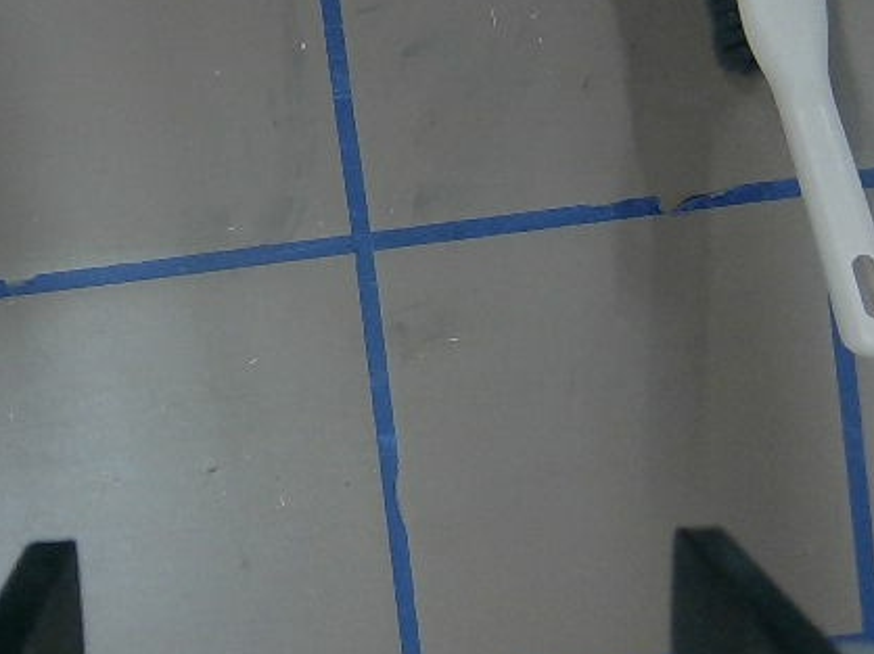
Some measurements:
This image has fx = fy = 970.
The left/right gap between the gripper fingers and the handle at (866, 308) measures 8.9 in right.
